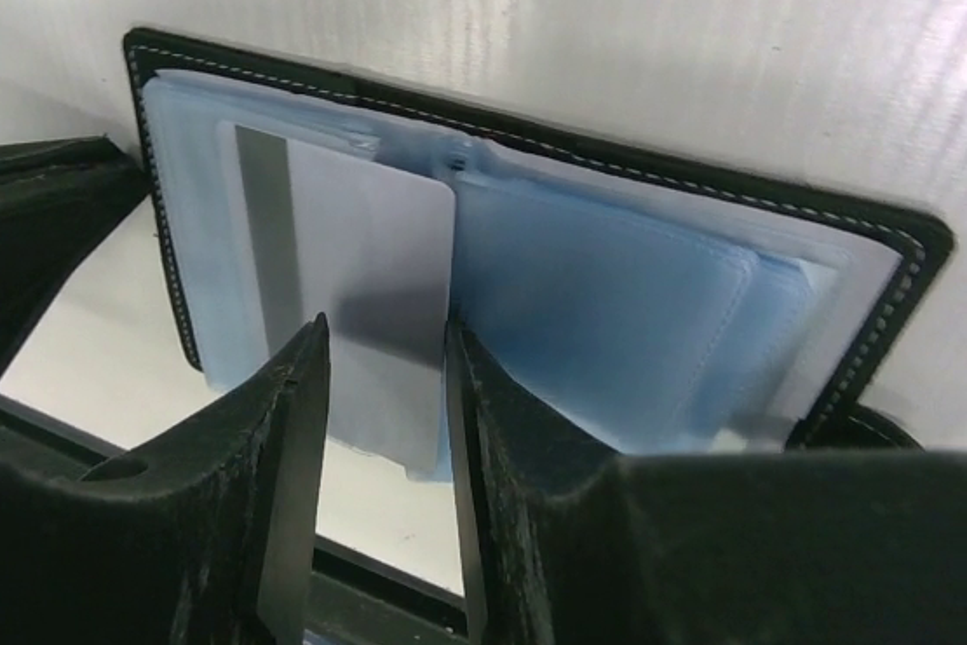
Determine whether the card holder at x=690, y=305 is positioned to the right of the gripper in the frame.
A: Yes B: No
A
